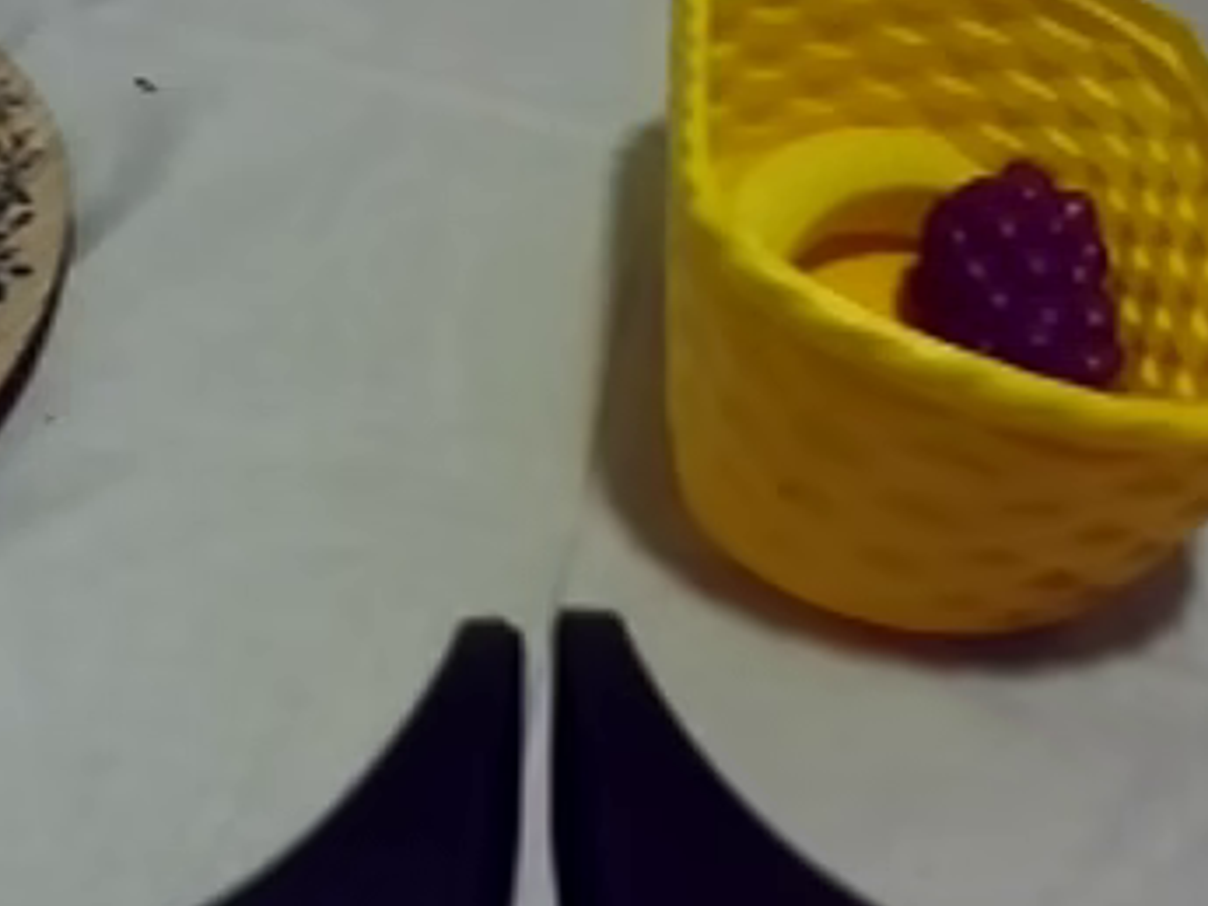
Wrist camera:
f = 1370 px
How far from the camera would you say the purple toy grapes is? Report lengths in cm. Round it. Around 38 centimetres
